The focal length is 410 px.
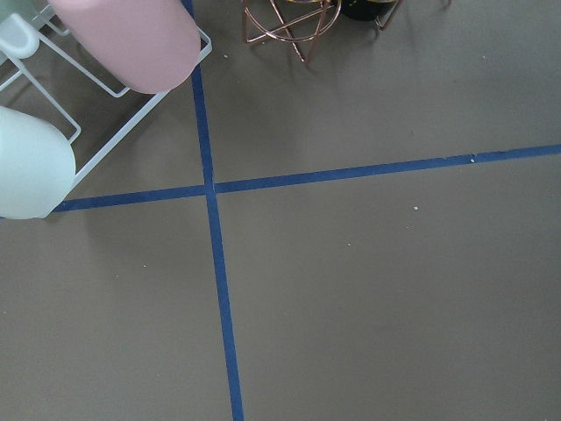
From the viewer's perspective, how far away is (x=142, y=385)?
1.205 feet

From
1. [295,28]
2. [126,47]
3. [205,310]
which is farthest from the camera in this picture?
[295,28]

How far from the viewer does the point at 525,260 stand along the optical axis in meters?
0.411

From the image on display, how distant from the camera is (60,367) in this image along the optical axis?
1.185ft

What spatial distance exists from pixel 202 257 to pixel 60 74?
215 millimetres

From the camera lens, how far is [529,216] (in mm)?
415

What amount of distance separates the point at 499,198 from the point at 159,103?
0.349m

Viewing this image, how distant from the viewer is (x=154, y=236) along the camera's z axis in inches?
14.85

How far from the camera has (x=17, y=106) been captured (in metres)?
0.373

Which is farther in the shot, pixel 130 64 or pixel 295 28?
pixel 295 28

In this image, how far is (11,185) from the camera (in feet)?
0.788

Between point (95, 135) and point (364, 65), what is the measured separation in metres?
0.268

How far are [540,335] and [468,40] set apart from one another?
1.014 feet

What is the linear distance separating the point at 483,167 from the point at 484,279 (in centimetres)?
11.3

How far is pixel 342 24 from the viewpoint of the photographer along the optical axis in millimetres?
410

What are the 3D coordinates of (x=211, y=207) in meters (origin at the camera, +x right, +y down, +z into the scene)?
(-0.065, -0.005, 0.384)

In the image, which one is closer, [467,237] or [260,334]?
[260,334]

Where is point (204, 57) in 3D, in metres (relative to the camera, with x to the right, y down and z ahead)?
(-0.074, -0.150, 0.394)

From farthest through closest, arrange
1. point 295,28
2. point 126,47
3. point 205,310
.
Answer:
point 295,28
point 205,310
point 126,47

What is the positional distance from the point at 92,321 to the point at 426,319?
0.313m

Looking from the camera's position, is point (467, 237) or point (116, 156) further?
point (467, 237)

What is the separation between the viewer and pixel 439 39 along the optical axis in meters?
0.419

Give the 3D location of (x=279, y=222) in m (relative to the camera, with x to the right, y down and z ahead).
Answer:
(-0.002, 0.009, 0.390)
